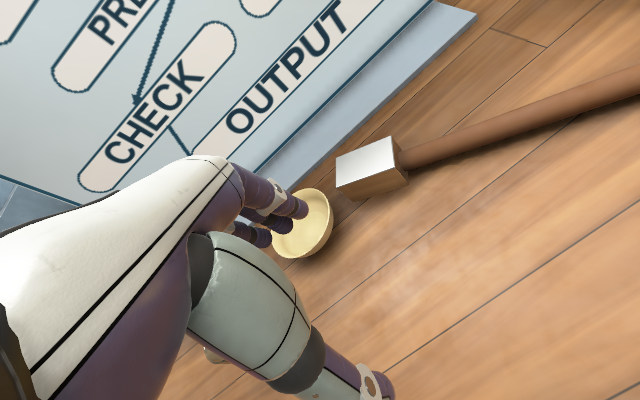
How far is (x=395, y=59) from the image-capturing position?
530 mm

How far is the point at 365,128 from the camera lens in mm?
518

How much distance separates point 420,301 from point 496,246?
0.10m

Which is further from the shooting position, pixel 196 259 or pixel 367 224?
pixel 367 224

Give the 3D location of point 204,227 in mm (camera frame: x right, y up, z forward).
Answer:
(-34, -8, 88)

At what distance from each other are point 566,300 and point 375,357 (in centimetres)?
19.6

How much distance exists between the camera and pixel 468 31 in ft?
1.56

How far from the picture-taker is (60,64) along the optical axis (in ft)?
1.32

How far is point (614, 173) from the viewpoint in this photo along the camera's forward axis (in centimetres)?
28.9

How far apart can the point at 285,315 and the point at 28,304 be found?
0.183 feet

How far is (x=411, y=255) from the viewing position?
14.68 inches

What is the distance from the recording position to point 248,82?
0.51m

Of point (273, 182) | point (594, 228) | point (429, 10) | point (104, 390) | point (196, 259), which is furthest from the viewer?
point (429, 10)

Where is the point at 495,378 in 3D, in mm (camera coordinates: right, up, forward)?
(160, -162, 276)

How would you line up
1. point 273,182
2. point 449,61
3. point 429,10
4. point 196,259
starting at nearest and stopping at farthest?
point 196,259, point 273,182, point 449,61, point 429,10

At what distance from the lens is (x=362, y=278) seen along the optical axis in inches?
15.70

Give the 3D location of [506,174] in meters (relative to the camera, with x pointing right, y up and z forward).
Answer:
(0.214, 0.029, 0.348)

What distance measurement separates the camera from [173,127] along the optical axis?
510 mm

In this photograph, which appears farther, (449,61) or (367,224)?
(449,61)

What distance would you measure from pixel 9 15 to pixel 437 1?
0.63 meters

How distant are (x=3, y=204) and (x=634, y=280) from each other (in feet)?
5.66

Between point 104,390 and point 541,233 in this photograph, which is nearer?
point 104,390

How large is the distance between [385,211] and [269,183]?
28.8cm
